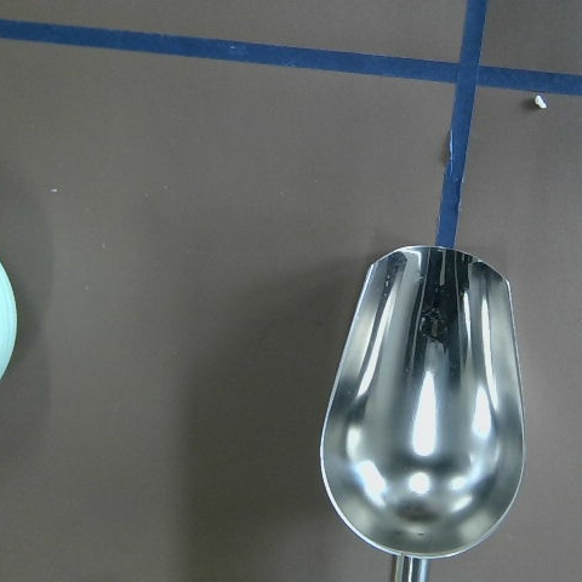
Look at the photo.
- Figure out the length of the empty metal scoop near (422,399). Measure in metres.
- 0.148 m
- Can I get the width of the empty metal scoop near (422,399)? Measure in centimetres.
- 9.6 cm
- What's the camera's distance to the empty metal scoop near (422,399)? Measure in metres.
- 0.280 m
